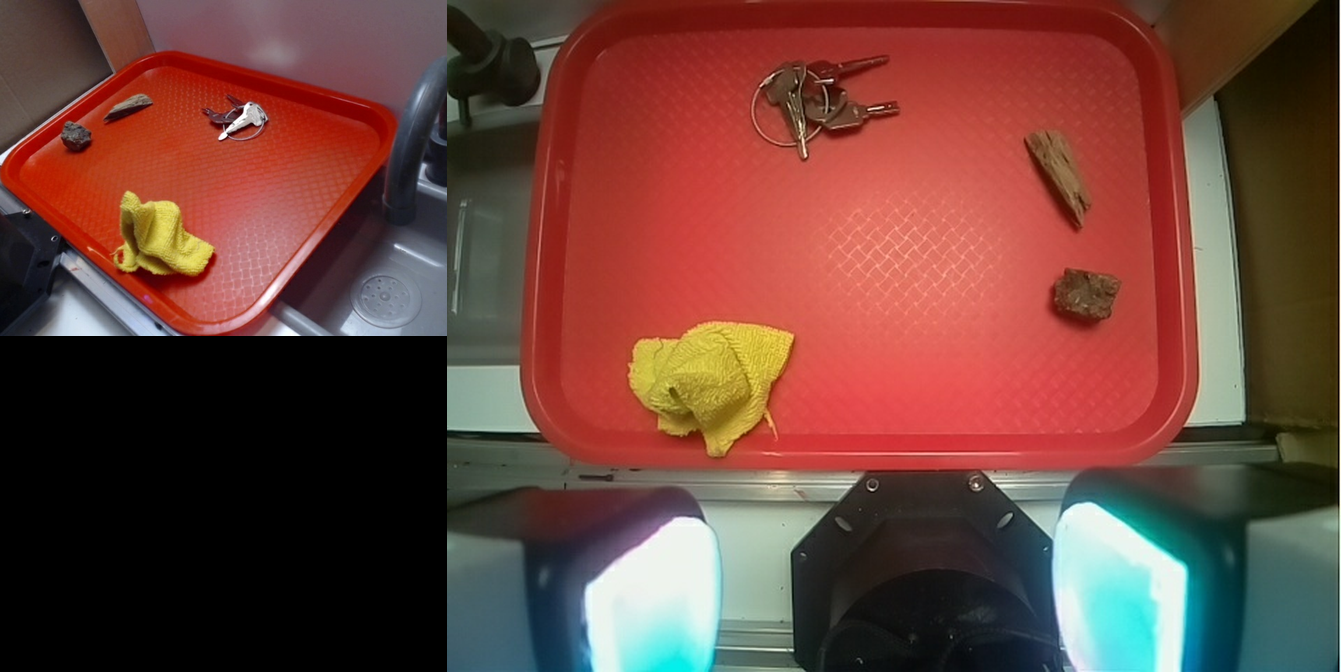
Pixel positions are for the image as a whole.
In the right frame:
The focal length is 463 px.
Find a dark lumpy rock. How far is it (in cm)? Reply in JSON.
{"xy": [1085, 295], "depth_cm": 27.9}
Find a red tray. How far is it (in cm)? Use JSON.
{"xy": [908, 407], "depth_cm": 28.6}
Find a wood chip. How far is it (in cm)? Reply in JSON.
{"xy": [1061, 173], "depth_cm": 28.5}
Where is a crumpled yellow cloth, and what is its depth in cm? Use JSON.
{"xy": [709, 379], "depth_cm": 24.9}
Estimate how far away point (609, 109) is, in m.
0.304
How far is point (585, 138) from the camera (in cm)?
30.3
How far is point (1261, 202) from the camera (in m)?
0.273
